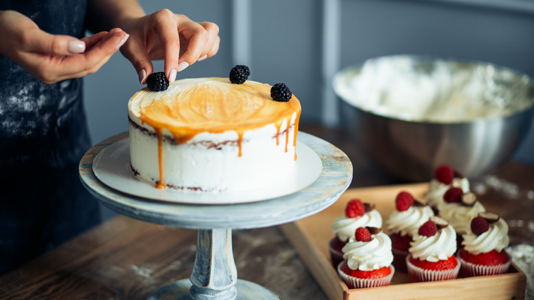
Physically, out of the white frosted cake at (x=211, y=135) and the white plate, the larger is the white plate.
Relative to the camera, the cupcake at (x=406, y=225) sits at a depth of 105 centimetres.
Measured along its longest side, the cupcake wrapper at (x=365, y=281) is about 6 centimetres.
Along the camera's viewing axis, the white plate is 83 centimetres out.
